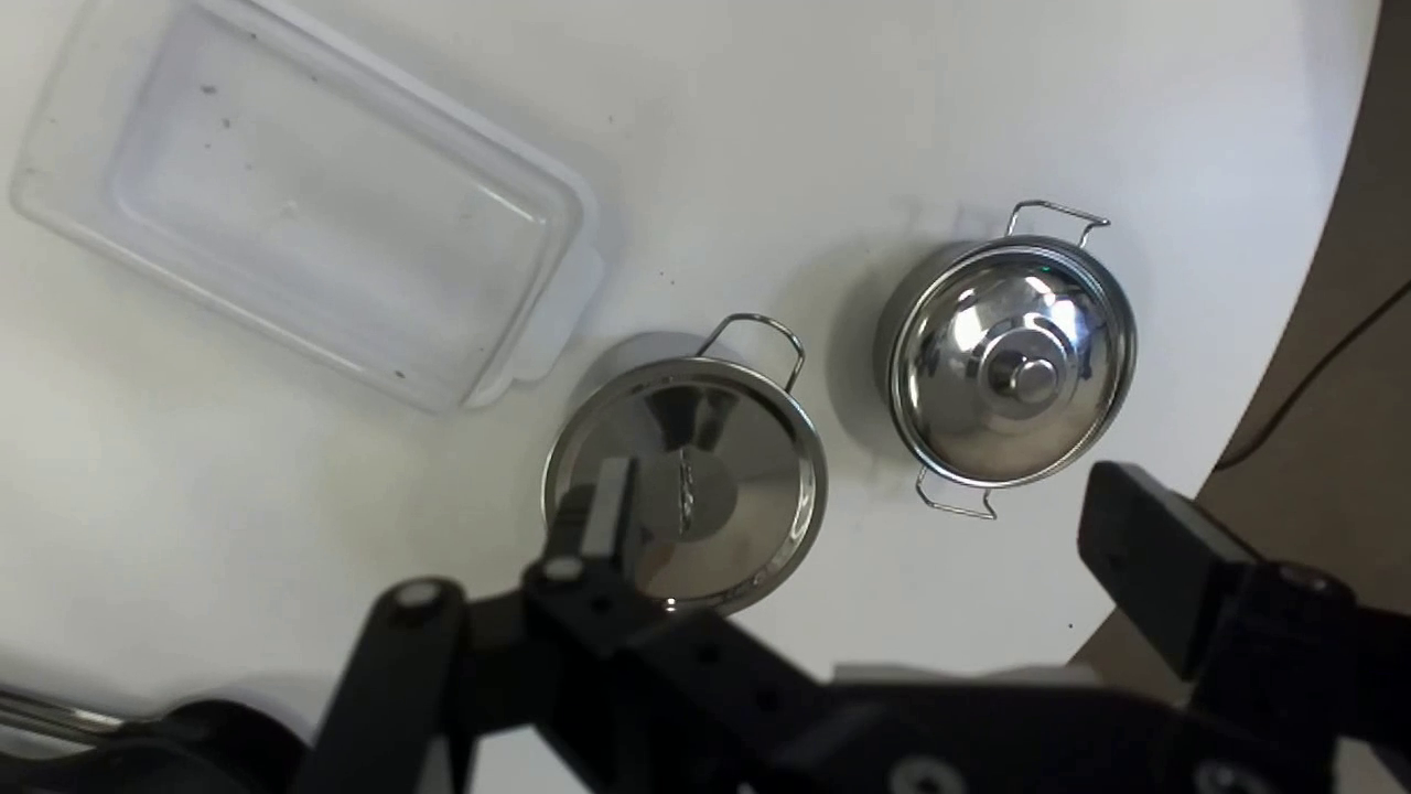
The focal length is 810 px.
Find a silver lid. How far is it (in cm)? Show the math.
Position in the image: (1011, 360)
Endpoints: (913, 451), (1110, 274)
Apparent size = sqrt((1110 - 913)^2 + (451 - 274)^2) = 265 px
Physical size ≈ 10.1 cm
Depth = focal length * physical size / apparent size = 810 * 10.1 / 265 = 30.9 cm
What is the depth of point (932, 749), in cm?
7.6
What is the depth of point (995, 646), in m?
0.393
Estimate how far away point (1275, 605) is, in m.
0.107
